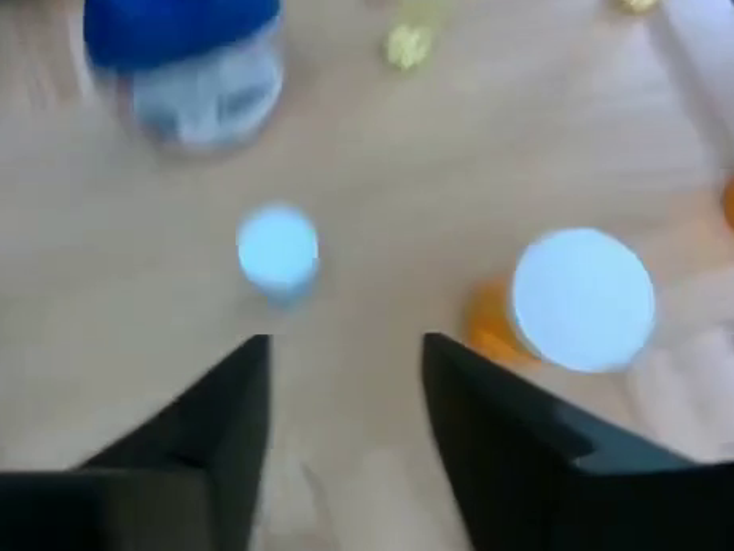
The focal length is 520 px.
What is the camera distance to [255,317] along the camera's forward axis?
0.723 ft

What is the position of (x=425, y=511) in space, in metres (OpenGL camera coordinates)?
(0.023, -0.095, -0.211)

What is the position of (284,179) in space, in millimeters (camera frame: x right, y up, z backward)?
(-38, 44, -234)

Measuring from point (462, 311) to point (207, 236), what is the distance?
116mm

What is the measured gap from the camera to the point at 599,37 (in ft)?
0.861

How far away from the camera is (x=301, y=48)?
0.247 m

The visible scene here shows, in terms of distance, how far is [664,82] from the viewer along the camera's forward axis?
0.261m

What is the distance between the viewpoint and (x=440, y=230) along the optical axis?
9.29 inches

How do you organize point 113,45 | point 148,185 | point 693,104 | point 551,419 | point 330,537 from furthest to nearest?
point 693,104 > point 148,185 > point 330,537 > point 113,45 > point 551,419

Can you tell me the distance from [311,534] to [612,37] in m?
0.266

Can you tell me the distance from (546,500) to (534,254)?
111 mm

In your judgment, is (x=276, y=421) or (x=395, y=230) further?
(x=395, y=230)

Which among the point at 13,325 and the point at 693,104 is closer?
the point at 13,325

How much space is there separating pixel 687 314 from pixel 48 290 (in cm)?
27.9

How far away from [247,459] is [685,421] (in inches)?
9.27

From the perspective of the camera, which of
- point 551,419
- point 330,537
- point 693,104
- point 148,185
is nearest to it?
point 551,419

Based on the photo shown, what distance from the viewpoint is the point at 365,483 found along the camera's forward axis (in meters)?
0.211

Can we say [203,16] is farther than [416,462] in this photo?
No

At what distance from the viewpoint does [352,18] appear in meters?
0.253

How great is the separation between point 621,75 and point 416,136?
0.341ft

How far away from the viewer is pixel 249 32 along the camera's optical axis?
169 millimetres

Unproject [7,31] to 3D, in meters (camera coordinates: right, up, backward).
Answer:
(-0.294, 0.201, -0.388)

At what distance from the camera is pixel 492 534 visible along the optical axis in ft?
0.264
